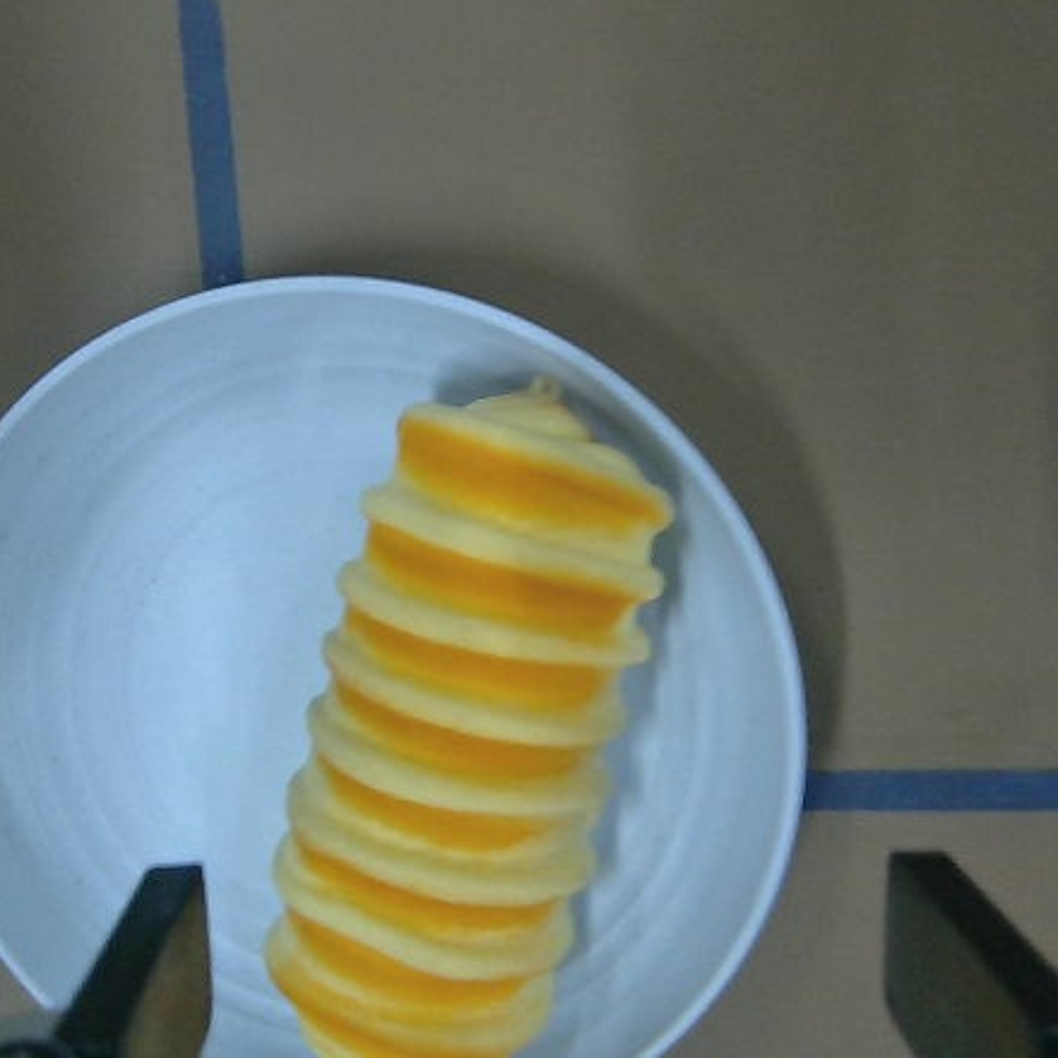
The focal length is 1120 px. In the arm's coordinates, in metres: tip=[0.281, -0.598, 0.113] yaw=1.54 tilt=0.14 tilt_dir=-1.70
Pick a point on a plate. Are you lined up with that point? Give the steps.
Plate: at (123, 607)
Where the gripper would land: (561, 741)
Offset right in the image ~ -0.109 m
Offset up in the image ~ 0.018 m
Image right, in the arm's axes = (cos(yaw), sin(yaw)) = (cos(1.54), sin(1.54)) = (0.031, 1.000)
Image up, in the arm's axes = (-sin(yaw), cos(yaw)) = (-1.000, 0.031)
Move = offset right * image right + offset up * image up = -0.109 * (0.031, 1.000) + 0.018 * (-1.000, 0.031) = (-0.021, -0.108) m
New position = tip + move = (0.281, -0.598) + (-0.021, -0.108) = (0.260, -0.706) m
Distance to move = sqrt((-0.021)**2 + (-0.108)**2) = 0.110 m
Lined up (within 0.02 m)? 0.110 >= 0.02, so no
